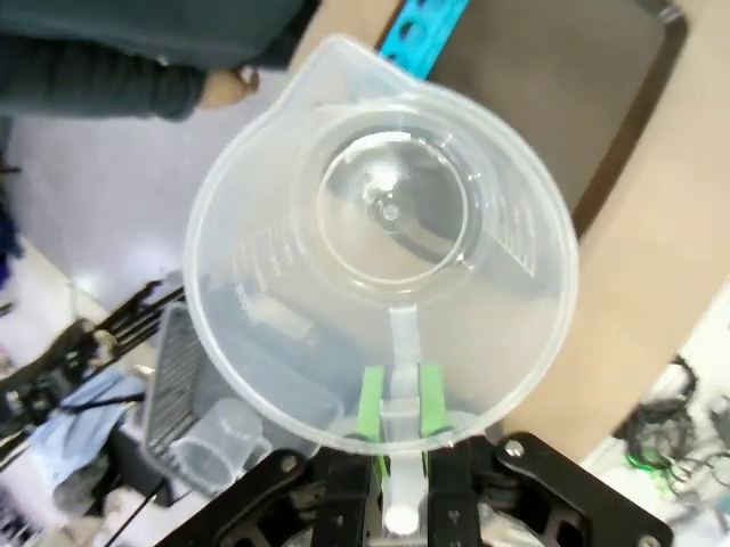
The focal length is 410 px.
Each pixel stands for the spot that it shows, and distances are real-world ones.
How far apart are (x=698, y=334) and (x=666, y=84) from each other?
1.462 ft

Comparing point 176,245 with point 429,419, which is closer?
point 429,419

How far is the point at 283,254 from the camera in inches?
5.71

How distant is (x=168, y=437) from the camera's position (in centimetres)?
56.5

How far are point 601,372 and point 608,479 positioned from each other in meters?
0.363

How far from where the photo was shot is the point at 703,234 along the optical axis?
1.243 ft

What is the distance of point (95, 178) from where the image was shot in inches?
63.94

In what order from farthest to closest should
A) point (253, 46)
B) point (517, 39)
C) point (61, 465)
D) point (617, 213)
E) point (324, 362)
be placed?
point (61, 465)
point (253, 46)
point (617, 213)
point (517, 39)
point (324, 362)

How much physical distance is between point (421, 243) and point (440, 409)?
0.090 meters

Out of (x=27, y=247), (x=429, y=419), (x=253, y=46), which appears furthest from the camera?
(x=27, y=247)

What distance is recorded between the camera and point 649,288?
417 millimetres

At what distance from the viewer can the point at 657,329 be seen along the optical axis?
0.429m

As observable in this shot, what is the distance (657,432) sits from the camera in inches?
22.99

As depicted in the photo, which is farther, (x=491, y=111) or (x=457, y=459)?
(x=491, y=111)

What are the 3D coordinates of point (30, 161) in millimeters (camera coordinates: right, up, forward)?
(-1907, 673, 1714)

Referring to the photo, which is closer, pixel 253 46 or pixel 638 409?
pixel 253 46

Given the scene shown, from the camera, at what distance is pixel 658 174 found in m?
0.375

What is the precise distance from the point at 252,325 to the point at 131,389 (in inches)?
79.68

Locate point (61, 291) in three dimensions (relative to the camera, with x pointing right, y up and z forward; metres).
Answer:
(-1.742, -0.063, 1.904)

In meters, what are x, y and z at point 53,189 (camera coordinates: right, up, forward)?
(-1.673, 0.481, 1.718)

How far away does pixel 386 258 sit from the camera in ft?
0.611

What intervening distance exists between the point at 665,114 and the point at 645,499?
0.692m

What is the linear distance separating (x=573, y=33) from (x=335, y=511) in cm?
46.9
